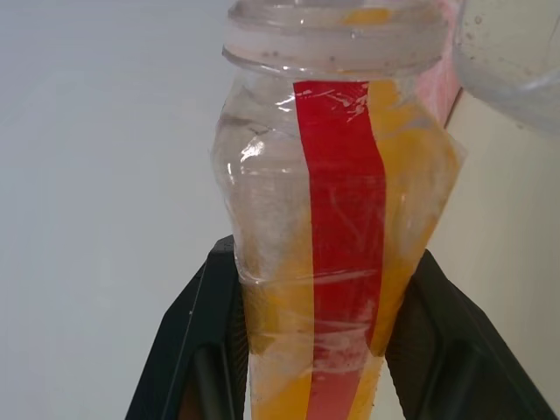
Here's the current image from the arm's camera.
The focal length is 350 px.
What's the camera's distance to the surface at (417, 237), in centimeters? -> Looks like 6.3 centimeters.
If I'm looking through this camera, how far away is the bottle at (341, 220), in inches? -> It's 2.3 inches away.
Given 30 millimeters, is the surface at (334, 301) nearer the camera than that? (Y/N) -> N
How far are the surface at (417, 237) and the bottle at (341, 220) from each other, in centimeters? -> My estimate is 1.6 centimeters.
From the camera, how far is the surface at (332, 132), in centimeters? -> 6.2 centimeters.
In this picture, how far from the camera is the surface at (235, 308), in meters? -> Maybe 0.064 meters.
